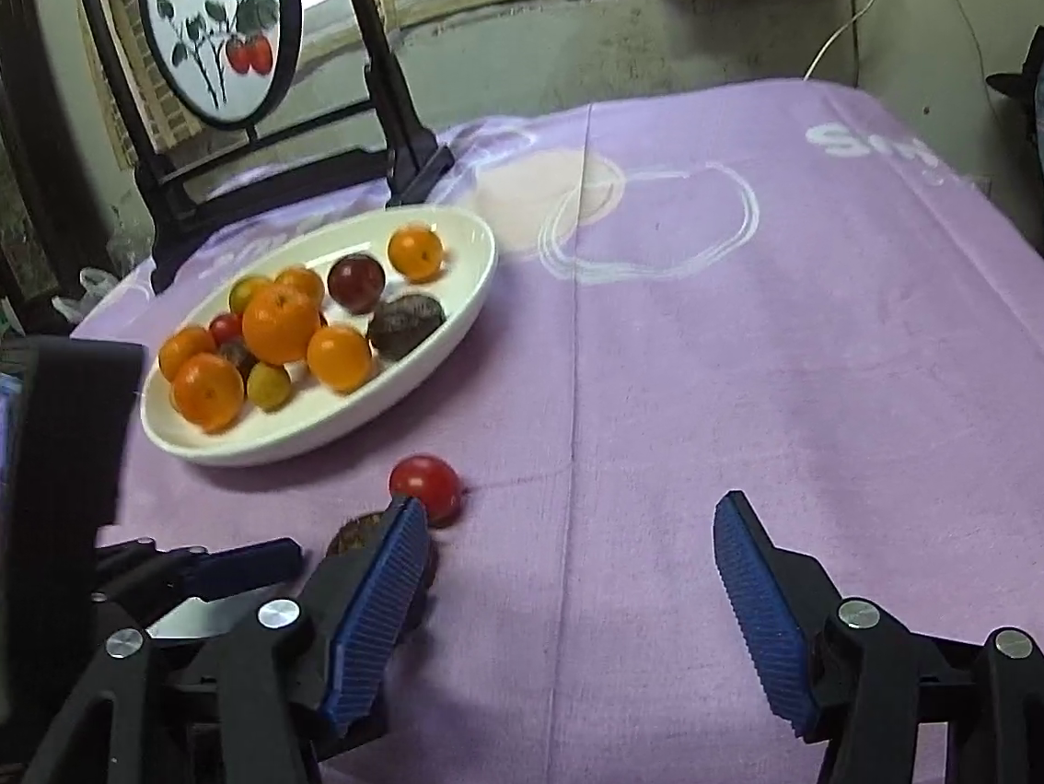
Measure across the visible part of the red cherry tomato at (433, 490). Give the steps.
Actual size ~ 3.1 cm
Endpoints: (397, 462), (459, 510)
Size in the image = sqrt((459 - 397)**2 + (510 - 462)**2) = 78 px
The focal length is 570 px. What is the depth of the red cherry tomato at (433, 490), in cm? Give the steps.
Depth = focal length * actual size / size in the image = 570 * 3.1 / 78 = 22.7 cm
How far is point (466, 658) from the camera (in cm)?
17.2
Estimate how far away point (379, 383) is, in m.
0.24
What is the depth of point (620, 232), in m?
0.36
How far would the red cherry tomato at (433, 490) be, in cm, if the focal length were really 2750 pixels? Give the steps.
Depth = focal length * actual size / size in the image = 2750 * 3.1 / 78 = 109.3 cm
